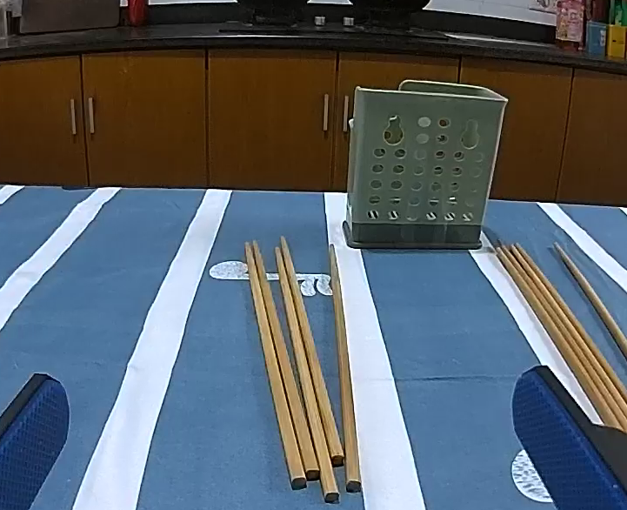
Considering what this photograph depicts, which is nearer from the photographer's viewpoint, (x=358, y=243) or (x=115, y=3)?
(x=358, y=243)

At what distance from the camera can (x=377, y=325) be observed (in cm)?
37.5

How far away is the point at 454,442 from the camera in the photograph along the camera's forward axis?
0.271 m

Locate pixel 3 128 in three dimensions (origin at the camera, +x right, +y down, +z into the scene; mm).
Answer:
(-987, -393, 1478)

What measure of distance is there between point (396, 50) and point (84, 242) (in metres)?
1.289

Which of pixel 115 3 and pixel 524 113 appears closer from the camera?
pixel 524 113

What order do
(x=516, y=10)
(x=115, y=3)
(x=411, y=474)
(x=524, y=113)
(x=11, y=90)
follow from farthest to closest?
(x=516, y=10) → (x=115, y=3) → (x=524, y=113) → (x=11, y=90) → (x=411, y=474)

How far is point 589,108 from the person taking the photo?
1639mm

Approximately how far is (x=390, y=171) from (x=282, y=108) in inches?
45.71

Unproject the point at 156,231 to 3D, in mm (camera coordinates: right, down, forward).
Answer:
(-151, -21, 500)

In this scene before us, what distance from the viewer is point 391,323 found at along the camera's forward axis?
1.241 feet

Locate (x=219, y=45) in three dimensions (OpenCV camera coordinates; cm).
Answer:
(-26.9, -60.2, 145.5)

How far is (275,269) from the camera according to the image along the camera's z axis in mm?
447

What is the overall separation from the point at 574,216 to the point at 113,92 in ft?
4.398

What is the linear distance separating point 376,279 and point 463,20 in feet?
6.391

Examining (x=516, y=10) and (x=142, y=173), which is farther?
(x=516, y=10)

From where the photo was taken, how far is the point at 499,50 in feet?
5.018

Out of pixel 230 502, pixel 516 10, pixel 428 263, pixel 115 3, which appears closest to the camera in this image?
pixel 230 502

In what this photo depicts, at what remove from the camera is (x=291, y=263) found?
45.6cm

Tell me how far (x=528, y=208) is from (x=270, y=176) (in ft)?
3.672

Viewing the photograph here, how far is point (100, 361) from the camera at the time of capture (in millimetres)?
315

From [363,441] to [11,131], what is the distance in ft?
5.373

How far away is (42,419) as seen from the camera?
98mm
